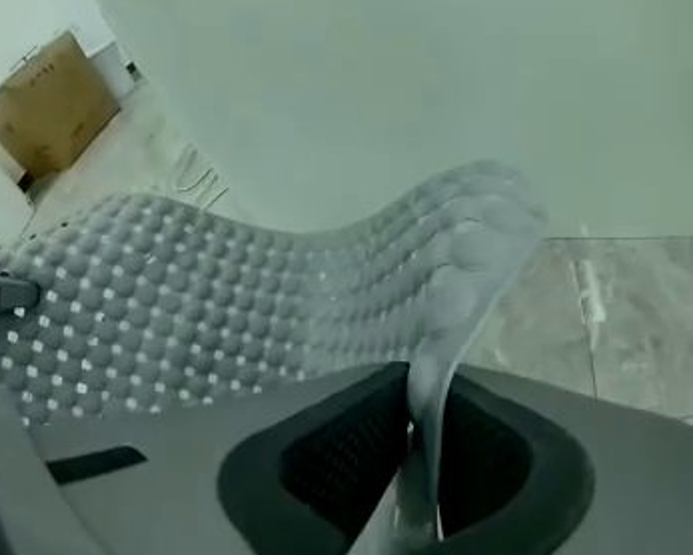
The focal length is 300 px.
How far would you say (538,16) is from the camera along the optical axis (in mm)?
168

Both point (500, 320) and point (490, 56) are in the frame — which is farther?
point (500, 320)

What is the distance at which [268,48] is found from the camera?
0.277 meters

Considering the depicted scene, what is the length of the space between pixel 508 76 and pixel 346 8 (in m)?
0.180

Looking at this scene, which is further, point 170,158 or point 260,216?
point 170,158

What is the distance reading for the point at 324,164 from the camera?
17.47 inches

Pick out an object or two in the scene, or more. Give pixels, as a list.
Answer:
- mat [442, 308]

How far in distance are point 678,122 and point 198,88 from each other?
63.9cm

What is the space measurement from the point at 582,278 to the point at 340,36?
20.95 inches

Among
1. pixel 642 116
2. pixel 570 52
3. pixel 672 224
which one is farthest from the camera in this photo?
pixel 672 224

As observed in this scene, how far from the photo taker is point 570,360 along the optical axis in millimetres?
395

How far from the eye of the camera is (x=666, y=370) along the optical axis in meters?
0.320

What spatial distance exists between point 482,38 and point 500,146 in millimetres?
151

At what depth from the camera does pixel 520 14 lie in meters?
0.173

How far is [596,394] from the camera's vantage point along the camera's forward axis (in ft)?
1.179

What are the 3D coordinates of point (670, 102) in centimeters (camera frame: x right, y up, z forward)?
(36.5, 18.5, 18.0)

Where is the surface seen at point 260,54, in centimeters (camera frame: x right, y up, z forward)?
(-11.0, 24.3, 28.7)

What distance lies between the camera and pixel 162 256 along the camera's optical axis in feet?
0.588
